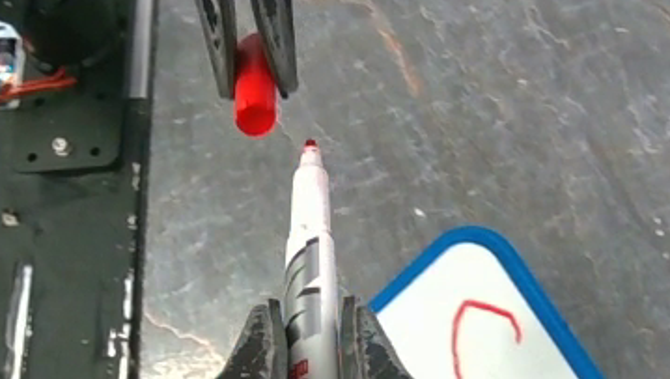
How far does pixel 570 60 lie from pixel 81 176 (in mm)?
307

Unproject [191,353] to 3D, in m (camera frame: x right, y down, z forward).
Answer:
(-0.079, 0.090, 0.438)

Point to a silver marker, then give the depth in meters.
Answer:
(307,258), 0.158 meters

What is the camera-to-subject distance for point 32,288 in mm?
463

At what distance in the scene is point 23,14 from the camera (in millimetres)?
448

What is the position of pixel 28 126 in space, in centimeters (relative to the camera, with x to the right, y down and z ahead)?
(-19.1, -3.9, 50.5)

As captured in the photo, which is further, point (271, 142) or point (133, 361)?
point (271, 142)

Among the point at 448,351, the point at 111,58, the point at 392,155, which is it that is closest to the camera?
the point at 448,351

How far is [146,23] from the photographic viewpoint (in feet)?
1.77

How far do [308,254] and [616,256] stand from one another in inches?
12.70

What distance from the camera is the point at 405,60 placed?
0.51 meters

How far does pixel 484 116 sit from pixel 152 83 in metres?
0.21

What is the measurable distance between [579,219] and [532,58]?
0.11 metres

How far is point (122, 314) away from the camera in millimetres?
452

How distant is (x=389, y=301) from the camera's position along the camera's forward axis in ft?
1.00

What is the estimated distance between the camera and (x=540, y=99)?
0.49m

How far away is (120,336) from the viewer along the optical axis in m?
0.45

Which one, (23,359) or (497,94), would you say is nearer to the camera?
(23,359)
